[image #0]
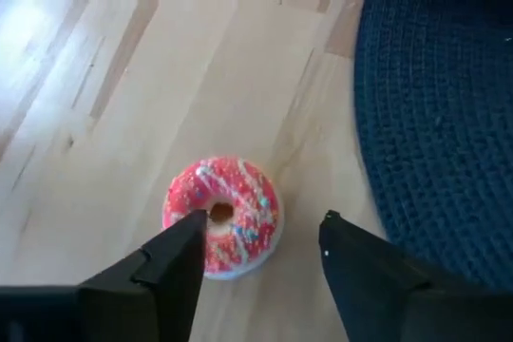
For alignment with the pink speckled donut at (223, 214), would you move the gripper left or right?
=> left
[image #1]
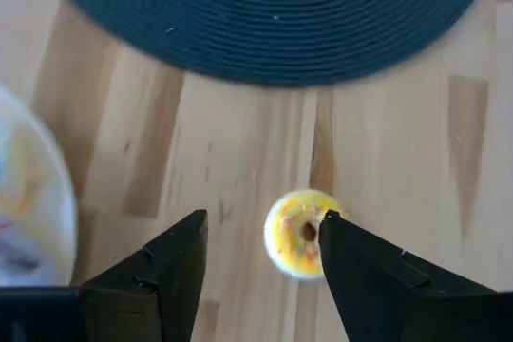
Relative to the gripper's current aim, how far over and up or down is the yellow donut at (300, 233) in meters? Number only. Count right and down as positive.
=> 0.024, 0.037
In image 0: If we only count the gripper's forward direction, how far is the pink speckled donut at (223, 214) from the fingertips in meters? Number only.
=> 0.017
